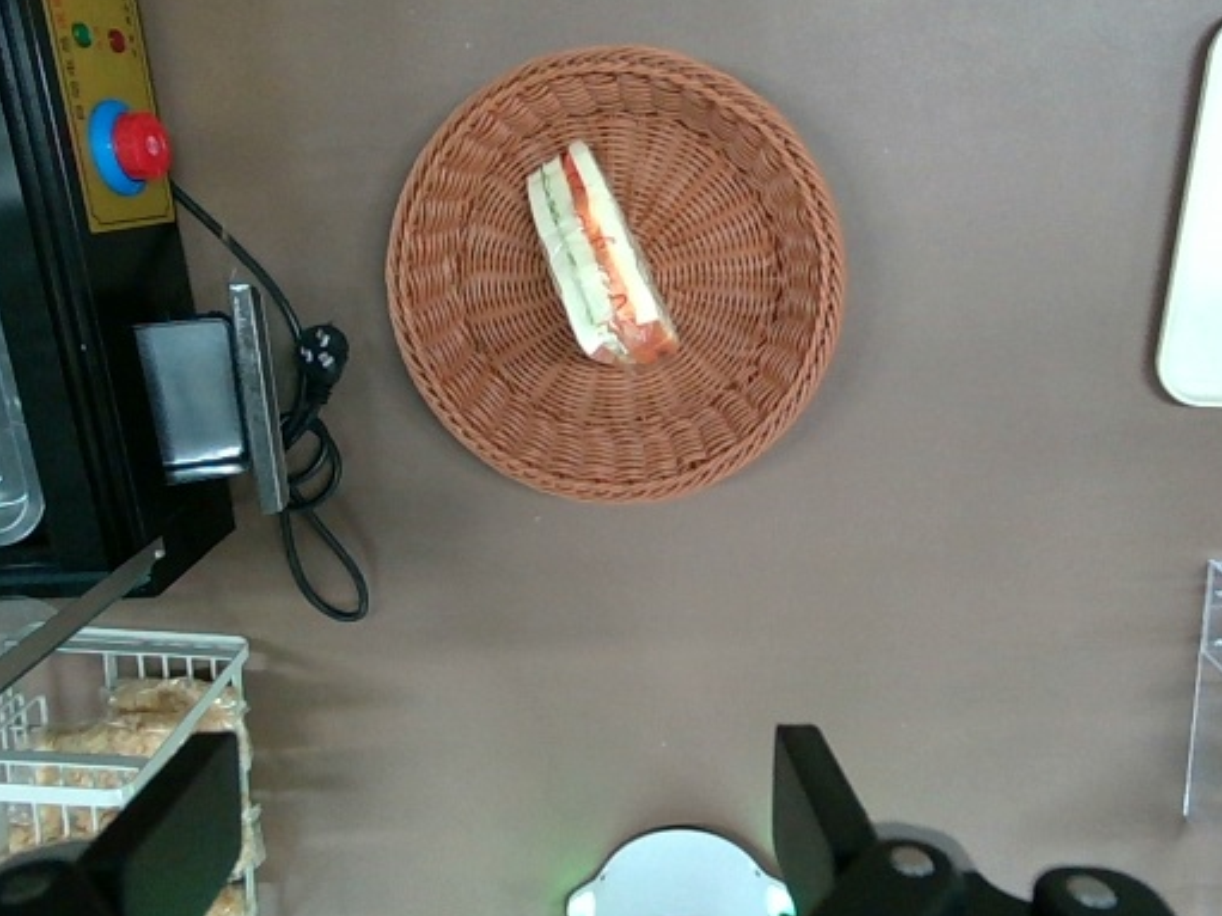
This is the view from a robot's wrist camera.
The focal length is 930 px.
Judging by the image, how wide do you think the basket seen at <754, 388> is? -> approx. 0.294m
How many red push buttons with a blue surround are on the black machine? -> There is one red push button with a blue surround.
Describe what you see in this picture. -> A robot's gripper is over a grey-brown surface with a round wicker basket holding a wrapped food item, a black appliance with a power cord, and a white wire basket of packaged goods.
Quick one: depth of the basket seen at <754, 388>? -> approx. 0.630m
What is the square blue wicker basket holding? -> The wicker basket is actually round and brown, and it holds a single wrapped item.
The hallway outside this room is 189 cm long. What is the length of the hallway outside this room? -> 189 cm
